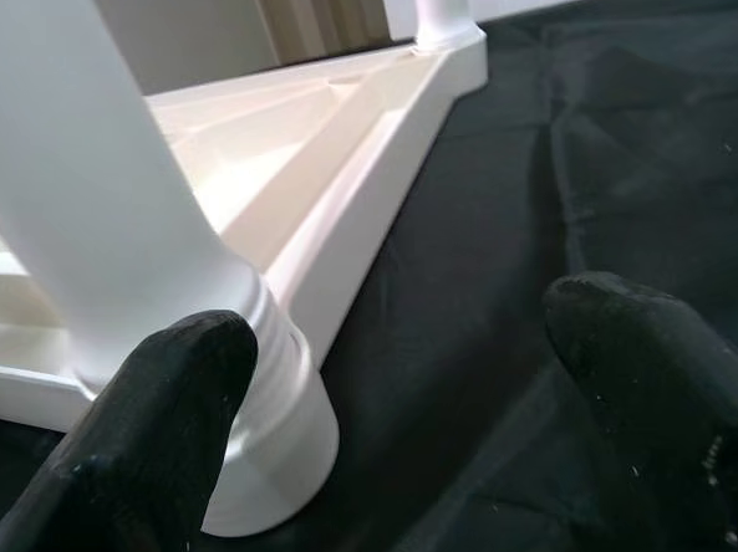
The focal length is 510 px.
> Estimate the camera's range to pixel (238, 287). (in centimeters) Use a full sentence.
The camera's distance to pixel (238, 287) comes out to 11.3 centimetres.
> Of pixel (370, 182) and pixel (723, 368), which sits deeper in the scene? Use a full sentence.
Depth comparison of pixel (370, 182) and pixel (723, 368): the farther is pixel (370, 182).
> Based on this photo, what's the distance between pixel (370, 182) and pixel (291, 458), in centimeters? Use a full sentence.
As the crow flies, pixel (370, 182) to pixel (291, 458) is 13.1 centimetres.
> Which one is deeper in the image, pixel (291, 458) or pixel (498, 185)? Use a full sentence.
Of pixel (498, 185) and pixel (291, 458), the one sitting further away is pixel (498, 185).
